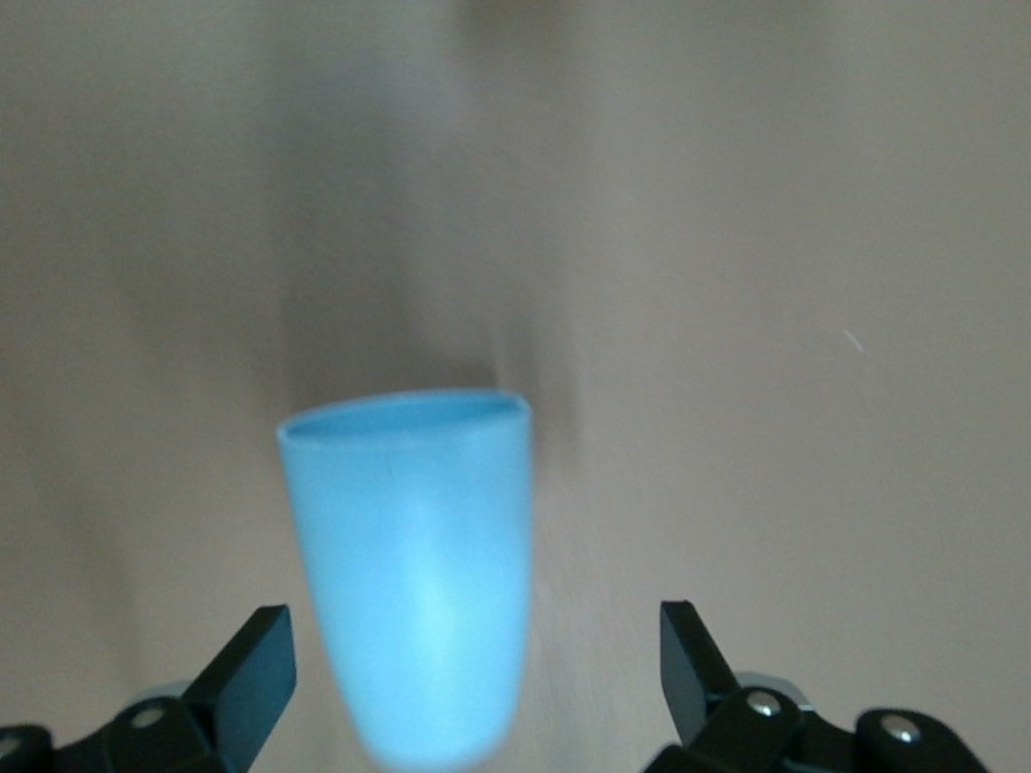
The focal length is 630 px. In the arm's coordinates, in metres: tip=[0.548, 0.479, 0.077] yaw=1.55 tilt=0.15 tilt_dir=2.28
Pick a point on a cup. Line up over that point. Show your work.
Cup: pixel (416, 564)
Going straight down, the gripper lands at: (476, 600)
Gap right in the image ≈ -0.016 m
Gap up in the image ≈ 0.014 m
Image right, in the arm's axes = (cos(yaw), sin(yaw)) = (cos(1.55), sin(1.55)) = (0.021, 1.000)
Image up, in the arm's axes = (-sin(yaw), cos(yaw)) = (-1.000, 0.021)
Move = gap right × image right + gap up × image up = -0.016 × (0.021, 1.000) + 0.014 × (-1.000, 0.021) = (-0.014, -0.016) m
Target = tip + move = (0.548, 0.479) + (-0.014, -0.016) = (0.534, 0.463) m
Length of the move = √((-0.014)² + (-0.016)²) = 0.021 m
Lined up before the move (within 0.02 m)? 0.021 ≥ 0.02, so no
